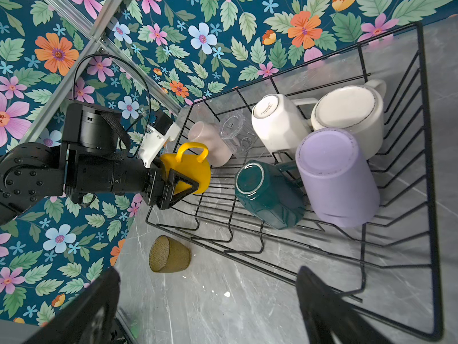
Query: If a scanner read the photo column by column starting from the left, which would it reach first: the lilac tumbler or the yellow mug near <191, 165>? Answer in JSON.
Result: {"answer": "the yellow mug"}
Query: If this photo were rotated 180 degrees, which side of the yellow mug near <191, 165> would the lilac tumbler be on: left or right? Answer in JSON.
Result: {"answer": "left"}
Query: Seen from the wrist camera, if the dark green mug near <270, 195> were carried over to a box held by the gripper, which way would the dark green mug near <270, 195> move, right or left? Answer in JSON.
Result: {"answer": "left"}
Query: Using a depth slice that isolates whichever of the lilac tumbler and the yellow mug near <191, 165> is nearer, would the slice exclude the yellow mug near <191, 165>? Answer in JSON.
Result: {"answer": "yes"}
